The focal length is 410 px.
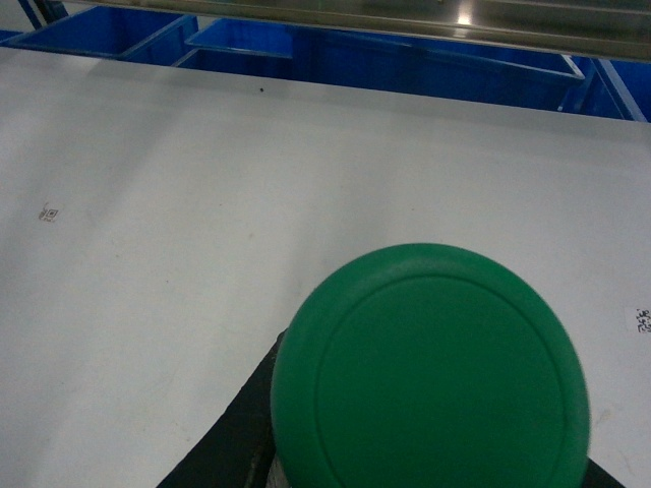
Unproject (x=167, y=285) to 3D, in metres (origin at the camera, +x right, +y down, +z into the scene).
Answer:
(-0.122, 0.025, 0.302)

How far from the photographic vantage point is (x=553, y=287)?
0.307 meters

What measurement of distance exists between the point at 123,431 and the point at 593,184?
42.4 centimetres

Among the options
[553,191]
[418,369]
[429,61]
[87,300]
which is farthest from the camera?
[429,61]

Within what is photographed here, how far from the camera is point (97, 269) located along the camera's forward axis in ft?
1.020

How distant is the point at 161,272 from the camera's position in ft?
1.012

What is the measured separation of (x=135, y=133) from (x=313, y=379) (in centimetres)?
41.9

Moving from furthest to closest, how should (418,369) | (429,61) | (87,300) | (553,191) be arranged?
1. (429,61)
2. (553,191)
3. (87,300)
4. (418,369)

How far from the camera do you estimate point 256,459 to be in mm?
62

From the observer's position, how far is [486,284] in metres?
0.063

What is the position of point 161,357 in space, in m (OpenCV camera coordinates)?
(-0.113, 0.070, 0.269)

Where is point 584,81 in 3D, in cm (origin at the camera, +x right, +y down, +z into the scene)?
(44.1, -29.8, 70.5)

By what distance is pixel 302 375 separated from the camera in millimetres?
62

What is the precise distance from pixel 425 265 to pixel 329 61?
736 millimetres

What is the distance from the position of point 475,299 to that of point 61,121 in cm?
48.8

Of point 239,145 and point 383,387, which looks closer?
point 383,387

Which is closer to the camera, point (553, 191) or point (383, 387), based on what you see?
point (383, 387)

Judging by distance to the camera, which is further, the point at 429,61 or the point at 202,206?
the point at 429,61

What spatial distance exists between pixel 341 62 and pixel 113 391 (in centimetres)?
64.1

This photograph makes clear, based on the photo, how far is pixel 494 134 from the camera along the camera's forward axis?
411mm

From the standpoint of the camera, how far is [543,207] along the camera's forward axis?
354mm

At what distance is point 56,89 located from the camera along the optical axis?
17.74 inches

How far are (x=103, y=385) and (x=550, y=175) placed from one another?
1.317 feet
